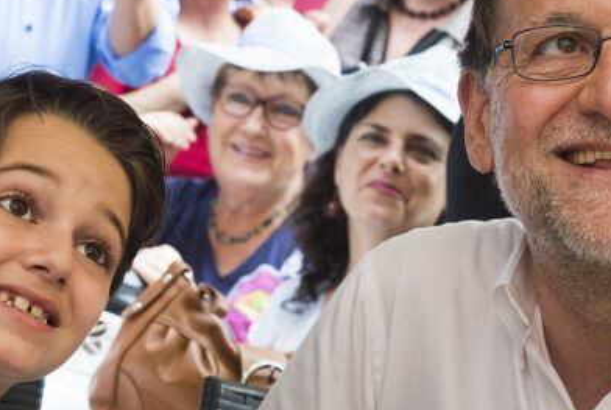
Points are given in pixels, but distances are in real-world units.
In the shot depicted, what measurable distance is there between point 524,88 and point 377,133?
191cm

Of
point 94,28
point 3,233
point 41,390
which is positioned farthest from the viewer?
point 94,28

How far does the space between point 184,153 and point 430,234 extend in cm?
177

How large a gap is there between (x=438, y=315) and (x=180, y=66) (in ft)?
6.31

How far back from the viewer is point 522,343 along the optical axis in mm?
1437

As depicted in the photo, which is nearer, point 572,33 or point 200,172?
point 572,33

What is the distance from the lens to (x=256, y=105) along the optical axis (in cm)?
339

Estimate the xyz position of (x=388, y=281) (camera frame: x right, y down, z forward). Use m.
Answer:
(0.10, 0.09, 1.56)

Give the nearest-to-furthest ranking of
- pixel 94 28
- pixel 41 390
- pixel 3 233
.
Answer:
pixel 3 233 → pixel 41 390 → pixel 94 28

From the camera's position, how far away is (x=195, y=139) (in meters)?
3.34

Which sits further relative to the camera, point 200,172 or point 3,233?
point 200,172

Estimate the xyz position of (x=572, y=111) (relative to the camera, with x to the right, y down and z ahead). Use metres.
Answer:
(0.28, -0.10, 1.42)

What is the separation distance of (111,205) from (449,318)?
1.31ft

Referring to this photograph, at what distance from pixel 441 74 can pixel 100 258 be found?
204 cm

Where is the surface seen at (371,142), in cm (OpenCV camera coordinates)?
(16, -15, 335)

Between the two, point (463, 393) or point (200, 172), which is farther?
point (200, 172)

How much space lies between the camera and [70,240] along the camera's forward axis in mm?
1341

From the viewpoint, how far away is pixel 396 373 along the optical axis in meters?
1.50

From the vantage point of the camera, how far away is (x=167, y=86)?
3298 millimetres

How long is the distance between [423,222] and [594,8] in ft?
6.20

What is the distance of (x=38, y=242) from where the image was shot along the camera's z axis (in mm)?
1315

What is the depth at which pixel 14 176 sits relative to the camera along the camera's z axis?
137cm

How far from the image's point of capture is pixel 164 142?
3234 millimetres
